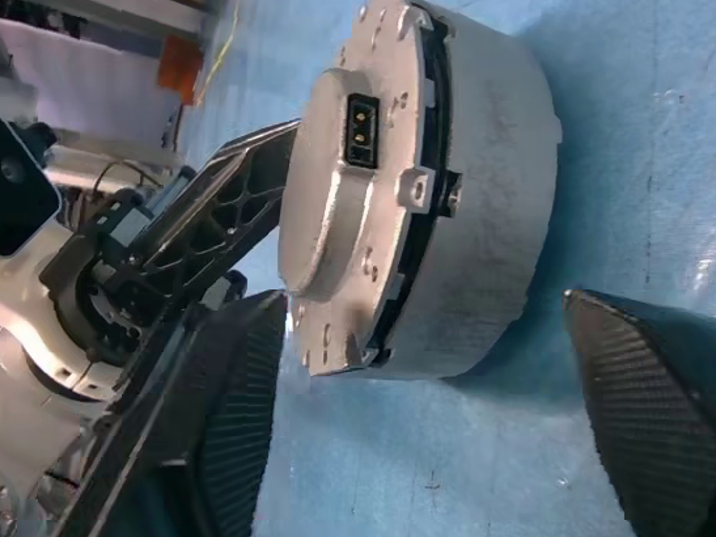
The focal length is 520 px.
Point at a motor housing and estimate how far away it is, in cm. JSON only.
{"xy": [483, 194], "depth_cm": 10.7}
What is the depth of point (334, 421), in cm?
22.9
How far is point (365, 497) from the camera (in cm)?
19.4
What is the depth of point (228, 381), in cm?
6.8
